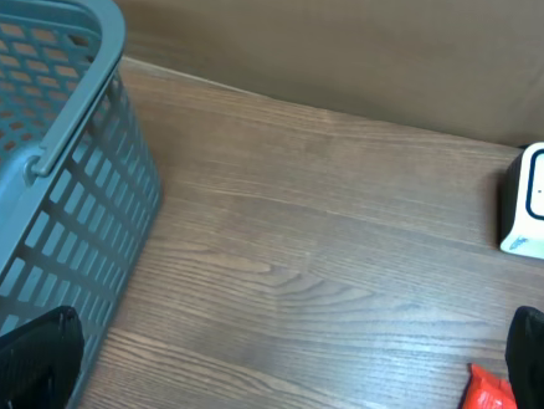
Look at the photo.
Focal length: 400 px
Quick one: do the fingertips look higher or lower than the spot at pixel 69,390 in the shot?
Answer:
In the shot, the fingertips appear higher than the spot at pixel 69,390.
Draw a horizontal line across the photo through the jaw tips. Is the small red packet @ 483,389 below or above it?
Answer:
In the photo, the small red packet @ 483,389 is below the jaw tips.
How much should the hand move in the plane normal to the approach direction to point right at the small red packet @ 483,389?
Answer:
Roughly 212 mm right and 317 mm down.
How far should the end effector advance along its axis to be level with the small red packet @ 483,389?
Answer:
It's 223 mm.
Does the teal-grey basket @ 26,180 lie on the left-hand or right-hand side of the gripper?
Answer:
Left.
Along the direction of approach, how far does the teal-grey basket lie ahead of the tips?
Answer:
Something like 178 mm.
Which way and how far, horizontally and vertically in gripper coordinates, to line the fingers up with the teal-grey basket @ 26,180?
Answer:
The gripper should go 180 mm left and 46 mm down.
